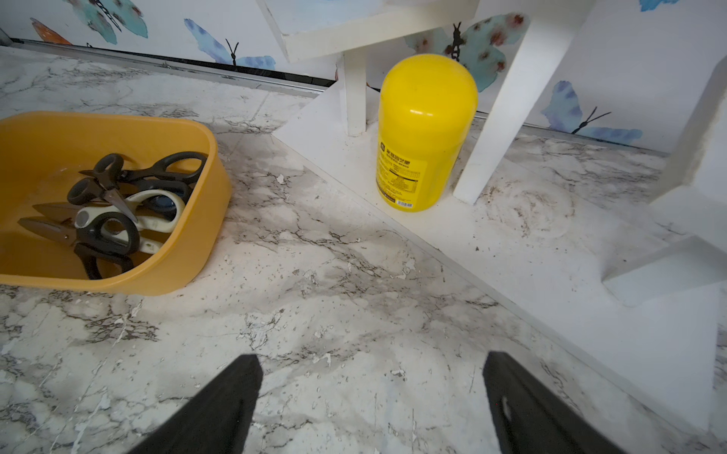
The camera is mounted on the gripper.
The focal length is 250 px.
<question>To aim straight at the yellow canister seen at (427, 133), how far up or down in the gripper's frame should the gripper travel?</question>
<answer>up 6.1 cm</answer>
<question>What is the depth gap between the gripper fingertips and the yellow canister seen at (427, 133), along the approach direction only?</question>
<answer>12.6 cm</answer>
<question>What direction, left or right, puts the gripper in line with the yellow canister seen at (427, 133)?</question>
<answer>right</answer>
